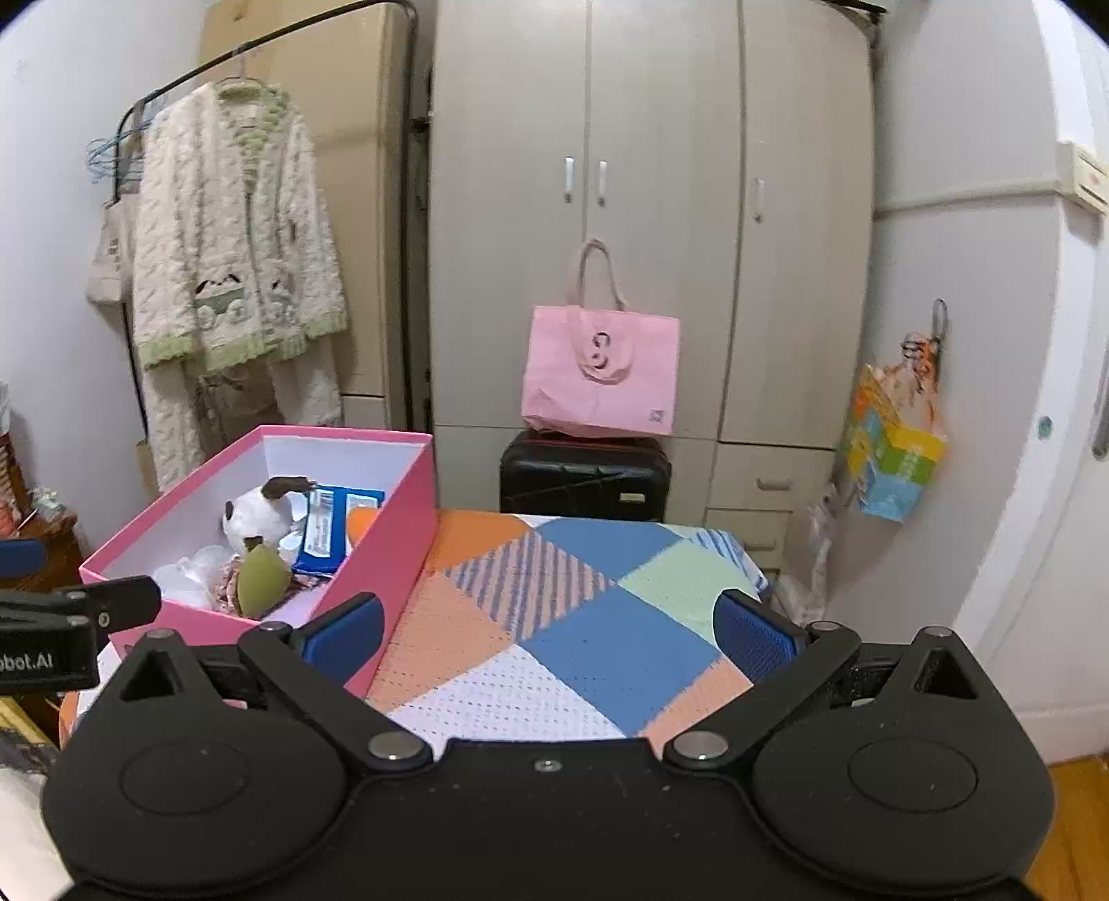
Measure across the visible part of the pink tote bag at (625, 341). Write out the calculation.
Actual span ≈ 31.3 cm
Endpoints: (530, 332), (678, 346)
Span in the image = sqrt((678 - 530)^2 + (346 - 332)^2) = 149 px
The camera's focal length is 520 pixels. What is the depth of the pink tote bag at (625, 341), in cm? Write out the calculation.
Distance from the camera = focal length * actual span / span in the image = 520 * 31.3 / 149 = 109.2 cm
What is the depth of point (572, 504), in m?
1.052
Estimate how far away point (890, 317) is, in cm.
94.6
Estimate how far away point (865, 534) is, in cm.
103.0
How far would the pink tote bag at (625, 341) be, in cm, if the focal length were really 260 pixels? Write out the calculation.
Distance from the camera = focal length * actual span / span in the image = 260 * 31.3 / 149 = 54.6 cm
